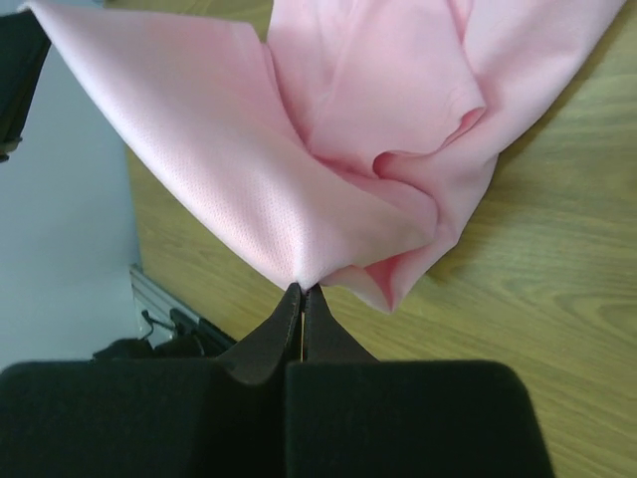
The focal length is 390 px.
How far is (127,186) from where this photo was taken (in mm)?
742

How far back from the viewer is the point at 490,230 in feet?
0.79

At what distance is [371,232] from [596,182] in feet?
0.41

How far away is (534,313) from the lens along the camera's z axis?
0.764 ft

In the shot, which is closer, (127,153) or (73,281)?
(127,153)

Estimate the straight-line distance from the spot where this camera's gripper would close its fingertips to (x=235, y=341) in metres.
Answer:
0.41

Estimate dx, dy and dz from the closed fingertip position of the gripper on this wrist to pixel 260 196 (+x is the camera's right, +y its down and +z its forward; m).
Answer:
(-0.017, -0.036, -0.001)

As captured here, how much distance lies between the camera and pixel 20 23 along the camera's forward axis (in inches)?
8.57

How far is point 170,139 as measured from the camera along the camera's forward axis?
6.29 inches

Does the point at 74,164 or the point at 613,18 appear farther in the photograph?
the point at 74,164

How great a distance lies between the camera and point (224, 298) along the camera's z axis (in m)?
0.52

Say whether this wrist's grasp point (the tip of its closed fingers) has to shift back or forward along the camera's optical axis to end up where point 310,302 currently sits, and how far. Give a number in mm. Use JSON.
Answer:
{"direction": "back", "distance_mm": 28}

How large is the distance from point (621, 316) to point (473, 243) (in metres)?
0.09

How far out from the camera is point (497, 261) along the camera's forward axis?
0.24 m

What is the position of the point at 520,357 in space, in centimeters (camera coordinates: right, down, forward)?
(12.6, 7.3, 24.5)

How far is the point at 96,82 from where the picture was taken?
0.18 m

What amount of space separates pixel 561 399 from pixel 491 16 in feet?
0.73

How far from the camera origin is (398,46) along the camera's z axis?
0.24 meters

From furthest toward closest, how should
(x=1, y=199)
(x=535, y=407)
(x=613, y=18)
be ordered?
(x=1, y=199)
(x=535, y=407)
(x=613, y=18)

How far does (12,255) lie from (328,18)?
658 mm

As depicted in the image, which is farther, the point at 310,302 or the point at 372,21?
the point at 372,21

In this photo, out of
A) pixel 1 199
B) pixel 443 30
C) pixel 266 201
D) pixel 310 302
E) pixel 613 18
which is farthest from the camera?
pixel 1 199

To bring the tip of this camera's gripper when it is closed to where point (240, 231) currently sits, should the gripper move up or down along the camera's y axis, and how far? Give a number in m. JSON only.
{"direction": "up", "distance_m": 0.023}

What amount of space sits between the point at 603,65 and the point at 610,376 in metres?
0.16

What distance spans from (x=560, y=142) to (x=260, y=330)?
19.2cm

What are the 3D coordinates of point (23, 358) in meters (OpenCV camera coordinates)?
(-0.532, 0.210, 0.689)

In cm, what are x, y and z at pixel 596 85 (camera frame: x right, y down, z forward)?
(13.4, -7.6, 18.8)
